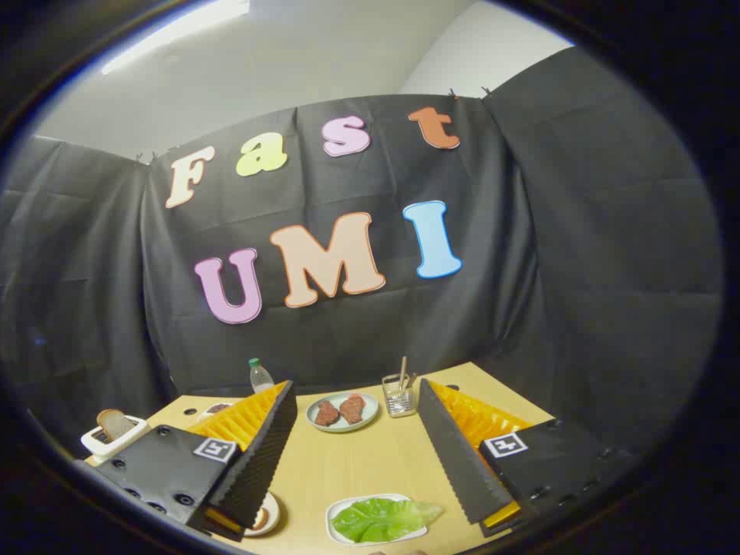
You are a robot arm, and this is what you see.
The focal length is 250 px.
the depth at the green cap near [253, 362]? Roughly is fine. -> 60 cm
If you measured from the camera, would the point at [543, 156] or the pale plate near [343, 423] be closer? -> The pale plate near [343, 423]
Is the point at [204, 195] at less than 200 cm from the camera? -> Yes
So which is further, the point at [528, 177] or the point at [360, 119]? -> The point at [360, 119]
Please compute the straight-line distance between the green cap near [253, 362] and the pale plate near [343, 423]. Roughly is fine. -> 31 cm
